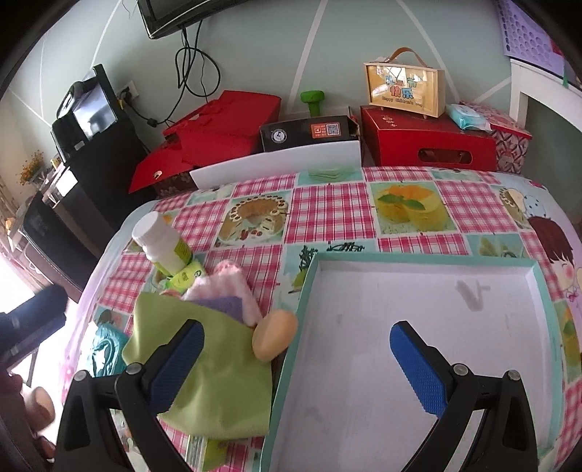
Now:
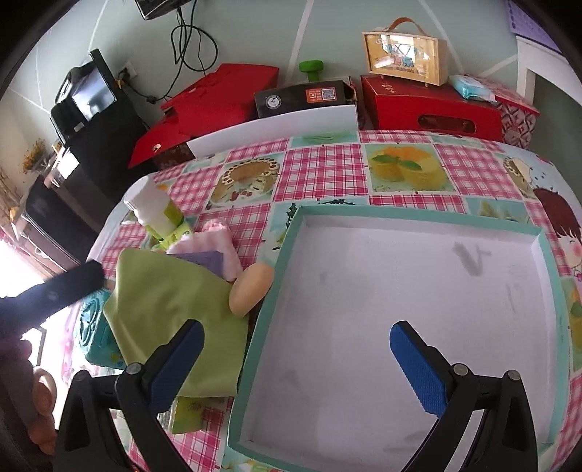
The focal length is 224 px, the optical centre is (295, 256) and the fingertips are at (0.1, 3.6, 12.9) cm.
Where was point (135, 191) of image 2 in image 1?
[145, 228]
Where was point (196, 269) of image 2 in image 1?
[218, 315]
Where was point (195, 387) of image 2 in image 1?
[226, 430]
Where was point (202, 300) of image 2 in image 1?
[225, 346]
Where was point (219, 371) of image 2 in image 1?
[248, 414]
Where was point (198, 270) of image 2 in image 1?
[219, 316]
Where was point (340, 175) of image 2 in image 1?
[349, 217]
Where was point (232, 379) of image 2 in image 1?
[262, 422]
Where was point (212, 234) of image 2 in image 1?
[228, 277]
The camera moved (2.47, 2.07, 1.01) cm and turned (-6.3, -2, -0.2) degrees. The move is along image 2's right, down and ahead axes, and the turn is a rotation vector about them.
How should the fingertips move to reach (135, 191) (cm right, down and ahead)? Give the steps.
In image 1: (145, 228)
Lens distortion: too large to triangulate
Estimated depth ≈ 22.8 cm
Right of the camera ≈ -20.8 cm
Down from the camera ≈ -8.4 cm
Offset = (right, down, depth) − fingertips = (-20.8, -8.4, 22.8) − (0.1, 3.6, 12.9) = (-20.9, -12.0, 9.9) cm
If I closed now, would that point be between the fingertips? no
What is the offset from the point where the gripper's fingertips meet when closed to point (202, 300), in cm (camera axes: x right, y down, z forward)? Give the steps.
In image 1: (225, 346)
Lens distortion: small
Corrected for the turn = (225, 346) rotated by (6.3, 2, 0.2) degrees = (236, 318)
Disparity in x = 236 − 202 = 34 px
Pixels from centre = 236 − 295 = -59 px
Depth = (focal length × move right − pixels from centre × move ahead) ÷ disparity = (224 × 2.47 − (-59) × 1.01) ÷ 34 = (553.28 − (-59.59)) ÷ 34 = 612.87 ÷ 34 = 18.0 cm
Right of the camera ≈ -8.1 cm
Down from the camera ≈ 3.8 cm
Offset = (right, down, depth) − fingertips = (-8.1, 3.8, 18.0) − (0.1, 3.6, 12.9) = (-8.2, 0.2, 5.1) cm
If I closed now, would that point be between the fingertips? no
